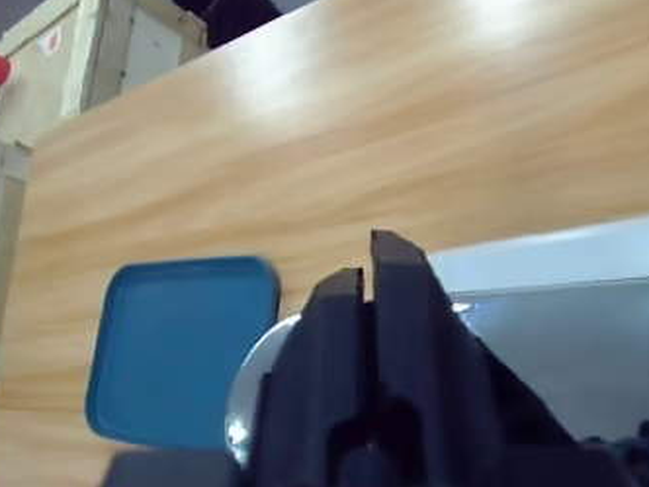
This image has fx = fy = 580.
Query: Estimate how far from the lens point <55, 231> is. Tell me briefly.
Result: The camera's distance to point <55, 231> comes out to 71.1 centimeters.
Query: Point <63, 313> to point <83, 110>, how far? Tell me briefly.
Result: The estimated distance from point <83, 110> to point <63, 313> is 59.3 centimeters.
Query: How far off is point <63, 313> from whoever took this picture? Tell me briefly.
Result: The distance between the lens and point <63, 313> is 65.4 centimeters.
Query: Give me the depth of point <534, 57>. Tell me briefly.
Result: The camera's distance to point <534, 57> comes out to 37.3 centimeters.
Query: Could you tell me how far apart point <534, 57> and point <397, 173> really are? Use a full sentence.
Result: Taking depth into account, point <534, 57> and point <397, 173> are 11.3 centimeters apart.
